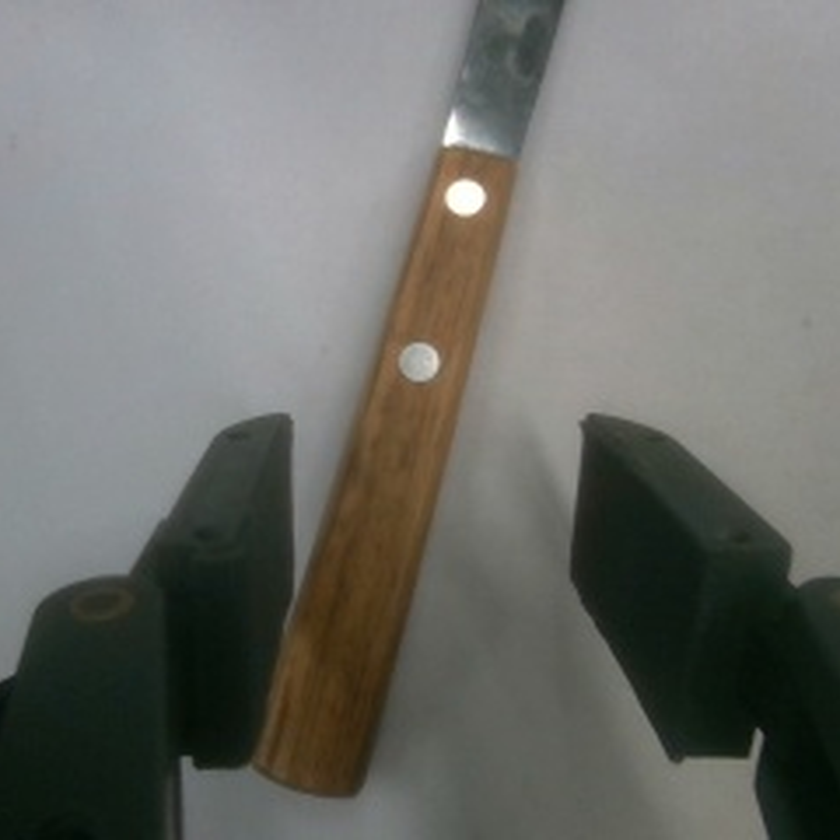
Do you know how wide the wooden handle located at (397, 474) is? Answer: 14 millimetres
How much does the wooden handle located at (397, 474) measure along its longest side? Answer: 99 millimetres
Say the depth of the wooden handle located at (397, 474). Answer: 111 millimetres
